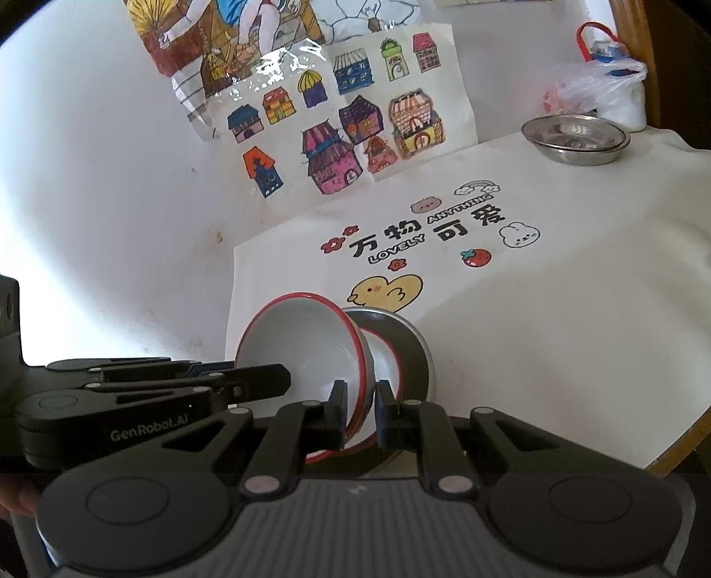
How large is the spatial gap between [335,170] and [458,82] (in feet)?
0.806

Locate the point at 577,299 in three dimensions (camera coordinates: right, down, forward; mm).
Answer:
(172, -8, 220)

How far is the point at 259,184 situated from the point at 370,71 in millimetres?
240

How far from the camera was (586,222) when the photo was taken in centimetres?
26.7

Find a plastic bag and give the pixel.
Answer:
(613, 85)

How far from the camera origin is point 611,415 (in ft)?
0.500

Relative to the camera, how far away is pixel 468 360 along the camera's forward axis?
8.89 inches

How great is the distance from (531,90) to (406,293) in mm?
462

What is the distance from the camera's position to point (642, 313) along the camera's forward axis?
182 millimetres

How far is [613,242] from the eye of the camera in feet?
0.778

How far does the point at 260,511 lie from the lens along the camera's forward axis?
0.155 ft

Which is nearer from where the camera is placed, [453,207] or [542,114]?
[453,207]

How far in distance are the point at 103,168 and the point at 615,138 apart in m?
0.767

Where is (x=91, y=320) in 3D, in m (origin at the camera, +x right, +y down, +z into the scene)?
(-0.580, 0.025, 0.536)

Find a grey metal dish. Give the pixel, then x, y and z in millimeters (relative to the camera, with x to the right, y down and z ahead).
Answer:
[415,343], at (30, 18, 173)

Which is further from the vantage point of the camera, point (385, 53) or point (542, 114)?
point (542, 114)

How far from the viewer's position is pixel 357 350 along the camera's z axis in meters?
0.137

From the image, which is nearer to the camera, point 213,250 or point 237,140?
point 237,140

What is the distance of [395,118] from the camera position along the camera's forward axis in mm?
435
